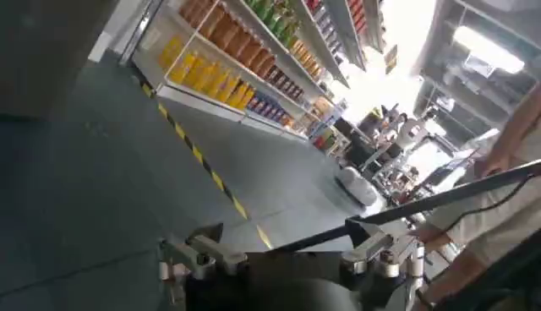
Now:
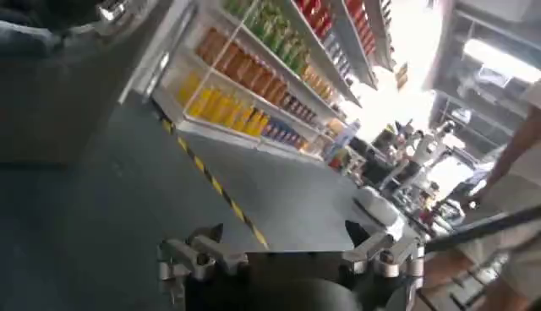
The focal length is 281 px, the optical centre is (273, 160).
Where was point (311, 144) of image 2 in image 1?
[297, 122]
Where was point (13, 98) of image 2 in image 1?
out of view
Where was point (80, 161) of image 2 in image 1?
[48, 117]
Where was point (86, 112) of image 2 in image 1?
[53, 61]
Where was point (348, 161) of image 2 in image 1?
[333, 142]
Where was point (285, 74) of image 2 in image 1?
[273, 46]
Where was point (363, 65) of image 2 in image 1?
[353, 42]
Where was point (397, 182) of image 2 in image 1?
[379, 164]
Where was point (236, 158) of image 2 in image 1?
[219, 130]
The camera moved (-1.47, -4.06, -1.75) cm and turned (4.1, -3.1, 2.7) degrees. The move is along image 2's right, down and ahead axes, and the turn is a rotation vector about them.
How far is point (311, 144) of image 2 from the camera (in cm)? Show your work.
Same point in image 1: (297, 122)
Lens distortion: small
Corrected for the turn = (297, 122) rotated by (-4.1, 3.1, -2.7) degrees = (311, 141)
Shift in y = 141 − 144 = -3 px, too small to triangulate
Estimated depth ≈ 377.9 cm
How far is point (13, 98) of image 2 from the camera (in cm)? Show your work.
Same point in image 1: out of view, so can't triangulate
Estimated depth ≈ 63.9 cm
